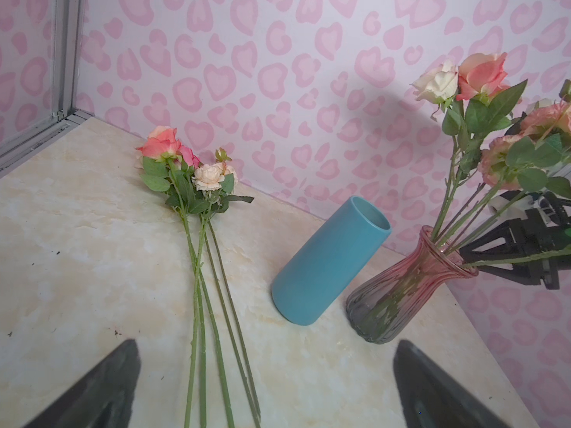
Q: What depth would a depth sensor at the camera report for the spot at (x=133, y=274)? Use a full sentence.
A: The camera is separated from the spot at (x=133, y=274) by 0.358 m.
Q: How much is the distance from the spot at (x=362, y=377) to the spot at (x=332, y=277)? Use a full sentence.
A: As the crow flies, the spot at (x=362, y=377) to the spot at (x=332, y=277) is 0.189 m.
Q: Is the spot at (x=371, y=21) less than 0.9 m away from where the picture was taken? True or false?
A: true
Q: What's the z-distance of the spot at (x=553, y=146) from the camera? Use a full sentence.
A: The distance between the lens and the spot at (x=553, y=146) is 0.336 m.
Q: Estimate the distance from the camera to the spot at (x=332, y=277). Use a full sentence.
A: In this image, the depth of the spot at (x=332, y=277) is roughly 0.392 m.
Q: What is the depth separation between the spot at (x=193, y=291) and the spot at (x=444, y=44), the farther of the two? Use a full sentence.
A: Along the optical axis, the spot at (x=444, y=44) is offset behind the spot at (x=193, y=291) by 0.194 m.
